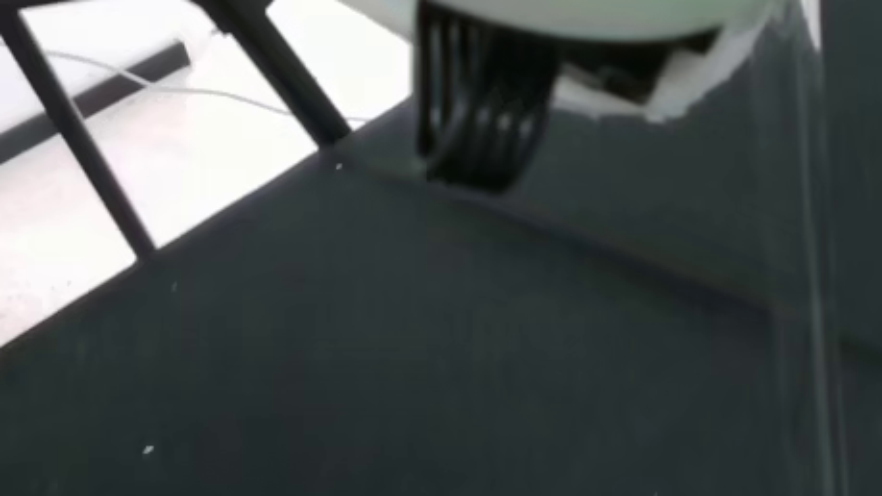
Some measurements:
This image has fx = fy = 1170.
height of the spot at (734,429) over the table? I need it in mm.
0 mm.

